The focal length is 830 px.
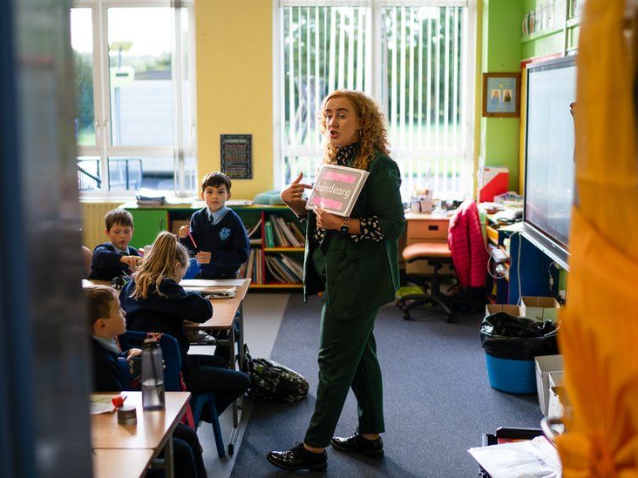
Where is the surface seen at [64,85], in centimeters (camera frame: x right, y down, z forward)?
(-24, -15, 81)

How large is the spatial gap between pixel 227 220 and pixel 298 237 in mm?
1958

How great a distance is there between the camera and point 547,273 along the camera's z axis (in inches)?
208

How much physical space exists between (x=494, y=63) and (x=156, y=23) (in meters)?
3.06

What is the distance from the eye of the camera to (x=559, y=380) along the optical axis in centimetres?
363

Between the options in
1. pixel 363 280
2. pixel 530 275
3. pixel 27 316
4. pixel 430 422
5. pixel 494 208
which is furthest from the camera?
pixel 494 208

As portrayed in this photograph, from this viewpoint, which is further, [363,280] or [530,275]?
[530,275]

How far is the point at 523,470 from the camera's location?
105 inches

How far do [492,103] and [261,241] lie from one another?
2.34 metres

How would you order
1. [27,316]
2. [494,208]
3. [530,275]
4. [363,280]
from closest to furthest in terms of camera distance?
[27,316] < [363,280] < [530,275] < [494,208]

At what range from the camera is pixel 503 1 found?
274 inches

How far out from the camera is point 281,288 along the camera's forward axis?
7.42m

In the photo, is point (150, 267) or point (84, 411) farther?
point (150, 267)

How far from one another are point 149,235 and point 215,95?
1.38m

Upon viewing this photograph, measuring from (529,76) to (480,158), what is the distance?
2.40m

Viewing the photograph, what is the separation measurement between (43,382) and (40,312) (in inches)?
2.7

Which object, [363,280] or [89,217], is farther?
[89,217]

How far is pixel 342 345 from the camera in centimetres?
340

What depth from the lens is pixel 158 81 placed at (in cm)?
770

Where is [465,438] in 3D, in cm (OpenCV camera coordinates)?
(71, 97, 401)

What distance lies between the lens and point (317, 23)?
7451 mm

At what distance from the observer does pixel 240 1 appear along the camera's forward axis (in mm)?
7294

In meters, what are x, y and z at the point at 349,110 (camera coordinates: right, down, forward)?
(0.13, -0.53, 3.38)
